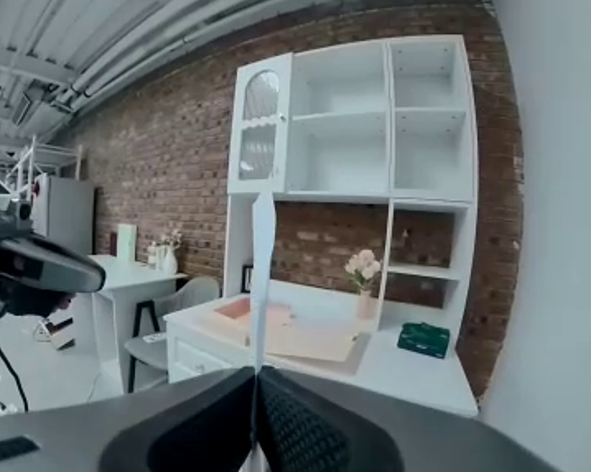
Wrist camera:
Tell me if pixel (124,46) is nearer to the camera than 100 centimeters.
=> no
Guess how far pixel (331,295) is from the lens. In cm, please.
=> It's 120.2 centimeters away.
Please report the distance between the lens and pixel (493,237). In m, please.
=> Close to 0.998 meters.
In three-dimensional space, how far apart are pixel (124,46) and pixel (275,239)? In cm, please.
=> ~201.5 centimeters
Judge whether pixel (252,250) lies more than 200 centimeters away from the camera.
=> no
